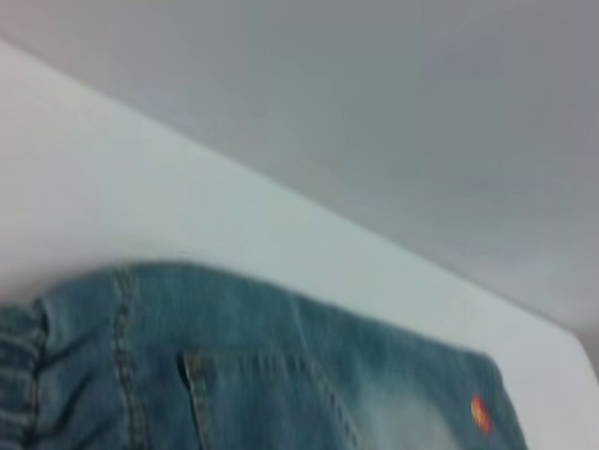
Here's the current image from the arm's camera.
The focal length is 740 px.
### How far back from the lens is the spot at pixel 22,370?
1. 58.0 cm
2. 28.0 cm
2.

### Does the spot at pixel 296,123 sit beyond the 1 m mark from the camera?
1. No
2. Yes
1.

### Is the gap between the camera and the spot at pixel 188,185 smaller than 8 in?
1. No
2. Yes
1.

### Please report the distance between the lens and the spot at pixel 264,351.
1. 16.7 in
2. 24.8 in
1.

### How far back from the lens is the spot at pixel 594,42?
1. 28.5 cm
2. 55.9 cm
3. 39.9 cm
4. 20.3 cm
3.

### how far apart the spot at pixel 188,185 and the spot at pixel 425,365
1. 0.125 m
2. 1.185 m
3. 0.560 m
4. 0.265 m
4.

